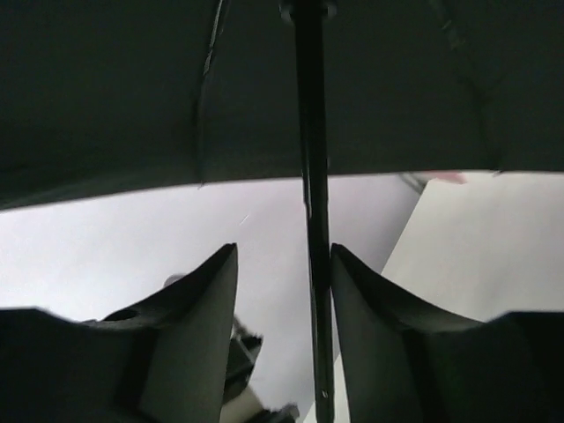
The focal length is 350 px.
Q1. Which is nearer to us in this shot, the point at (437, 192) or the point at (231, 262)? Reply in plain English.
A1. That's the point at (231, 262).

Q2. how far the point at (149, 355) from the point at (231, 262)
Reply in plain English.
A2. That's roughly 2.9 inches.

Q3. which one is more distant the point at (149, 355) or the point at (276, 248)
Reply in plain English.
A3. the point at (276, 248)

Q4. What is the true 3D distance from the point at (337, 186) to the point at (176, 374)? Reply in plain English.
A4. Estimated: 30.9 inches.

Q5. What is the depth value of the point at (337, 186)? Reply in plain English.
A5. The depth is 32.9 inches.

